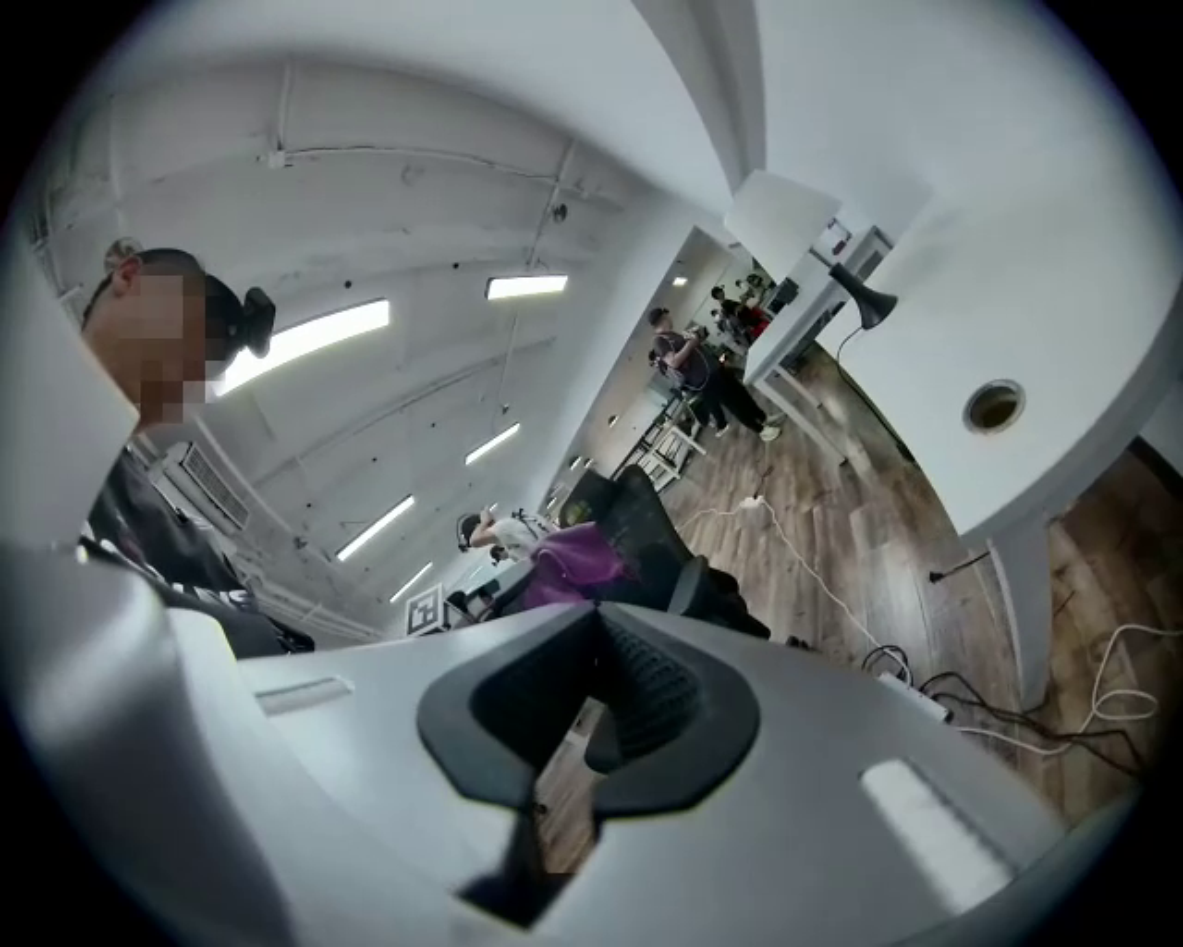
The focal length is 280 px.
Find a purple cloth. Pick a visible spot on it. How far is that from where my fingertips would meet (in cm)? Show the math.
Where the fingertips would meet: at (581, 597), depth ≈ 10.7 cm
Purple cloth: at (577, 561), depth ≈ 33.8 cm
Forward = object depth − fingertip depth = 33.8 − 10.7 = 23.1 cm
Right of the fingertips ≈ -1.9 cm
Down from the fingertips ≈ 6.5 cm
Distance = √(forward² + right² + down²) = √(23.1² + (-1.9)² + 6.5²) = 24.1 cm
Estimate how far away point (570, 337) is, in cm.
432.9
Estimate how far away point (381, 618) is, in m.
4.532
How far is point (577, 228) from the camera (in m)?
2.842
